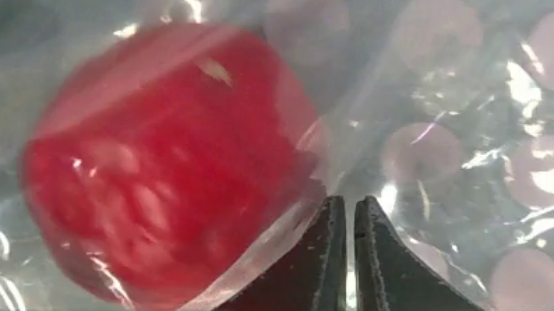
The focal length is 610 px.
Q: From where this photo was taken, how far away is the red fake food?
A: From the lens, the red fake food is about 5.5 inches away.
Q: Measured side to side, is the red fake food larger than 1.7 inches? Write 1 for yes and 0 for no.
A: 1
